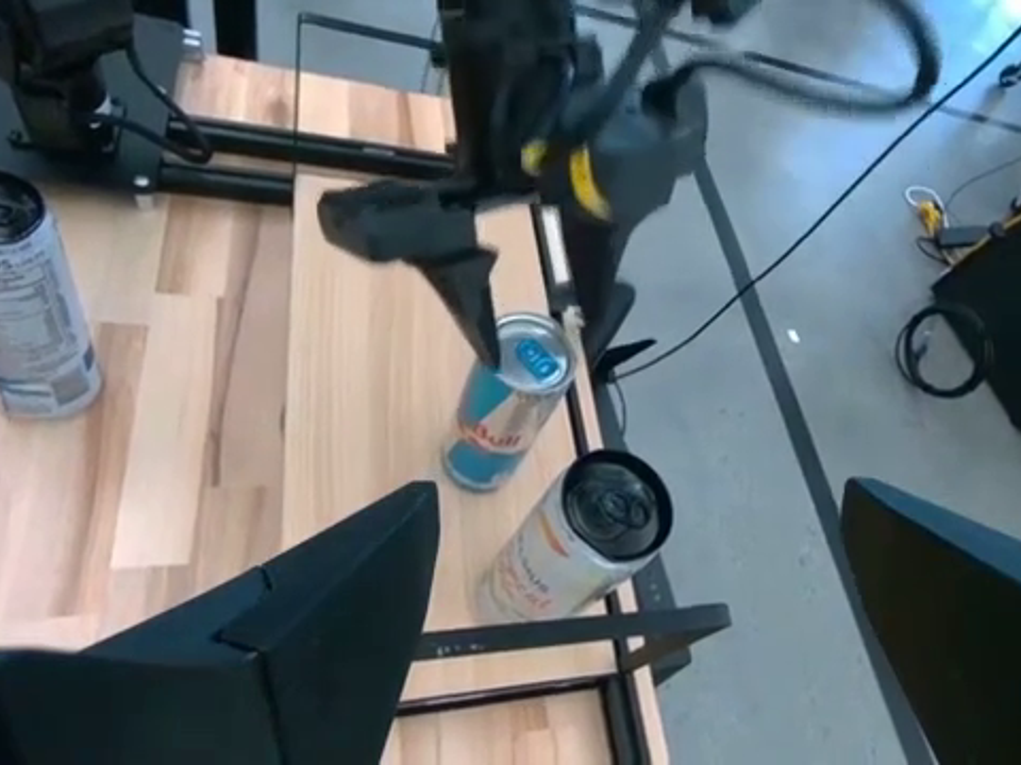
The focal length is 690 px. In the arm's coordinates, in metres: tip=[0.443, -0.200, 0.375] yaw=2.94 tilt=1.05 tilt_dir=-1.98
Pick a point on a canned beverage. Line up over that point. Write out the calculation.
Canned beverage: at (511, 394)
Going straight down, the gripper lands: below the picture
Offset right in the picture: about 0.021 m
Offset up in the picture: about 0.167 m
Picture right, in the arm's axes = (cos(yaw), sin(yaw)) = (cos(2.94), sin(2.94)) = (-0.980, 0.200)
Picture up, in the arm's axes = (-sin(yaw), cos(yaw)) = (-0.200, -0.980)
Move = offset right * picture right + offset up * picture up = 0.021 * (-0.980, 0.200) + 0.167 * (-0.200, -0.980) = (-0.054, -0.159) m
Target = tip + move = (0.443, -0.200) + (-0.054, -0.159) = (0.389, -0.359) m
Distance to move = sqrt((-0.054)^2 + (-0.159)^2) = 0.168 m
Lined up before moving (within 0.02 m)? 0.168 >= 0.02, so no
